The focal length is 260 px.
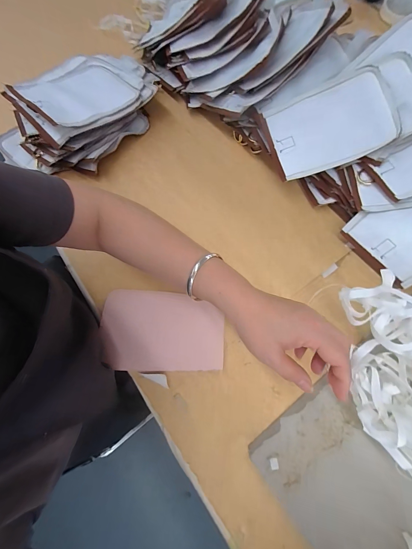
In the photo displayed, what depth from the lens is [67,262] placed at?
0.419m

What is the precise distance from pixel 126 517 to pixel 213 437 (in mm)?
898

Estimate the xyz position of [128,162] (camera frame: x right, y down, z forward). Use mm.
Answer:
(-146, -212, 496)

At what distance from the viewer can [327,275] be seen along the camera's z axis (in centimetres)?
41.4

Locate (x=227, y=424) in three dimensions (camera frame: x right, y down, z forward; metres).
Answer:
(0.027, 0.197, 0.349)

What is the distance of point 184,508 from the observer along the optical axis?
94.1 centimetres

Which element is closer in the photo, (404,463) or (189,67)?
(404,463)

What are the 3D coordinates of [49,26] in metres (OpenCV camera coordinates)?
(-0.632, -0.996, 1.047)

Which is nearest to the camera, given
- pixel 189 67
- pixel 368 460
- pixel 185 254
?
pixel 185 254

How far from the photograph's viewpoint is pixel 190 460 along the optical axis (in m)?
0.333

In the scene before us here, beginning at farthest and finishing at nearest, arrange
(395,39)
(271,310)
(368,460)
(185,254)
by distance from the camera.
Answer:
1. (395,39)
2. (368,460)
3. (185,254)
4. (271,310)

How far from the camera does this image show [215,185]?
474 millimetres

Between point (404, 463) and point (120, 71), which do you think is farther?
point (120, 71)

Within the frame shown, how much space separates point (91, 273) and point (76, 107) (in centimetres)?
27.5

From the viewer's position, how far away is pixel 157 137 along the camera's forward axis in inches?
20.27

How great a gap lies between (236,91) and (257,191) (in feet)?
0.586

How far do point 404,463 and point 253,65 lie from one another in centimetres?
57.0

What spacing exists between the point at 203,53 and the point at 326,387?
1.949ft

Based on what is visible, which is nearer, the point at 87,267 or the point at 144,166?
the point at 87,267

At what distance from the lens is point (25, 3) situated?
3.373 feet

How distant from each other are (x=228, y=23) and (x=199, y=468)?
0.698 m

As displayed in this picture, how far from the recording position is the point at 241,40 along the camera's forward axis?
46.7 cm

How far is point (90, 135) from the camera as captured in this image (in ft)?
1.454
